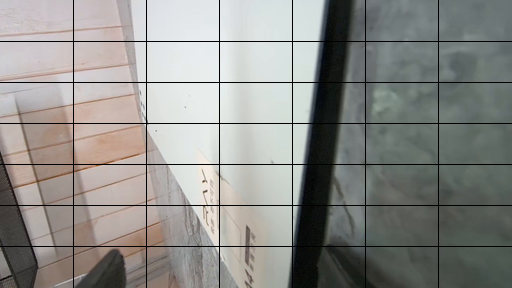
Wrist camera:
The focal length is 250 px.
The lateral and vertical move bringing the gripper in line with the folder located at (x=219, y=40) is 0.1 centimetres to the right and 6.3 centimetres up.
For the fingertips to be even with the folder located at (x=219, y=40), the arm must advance 6.7 centimetres.
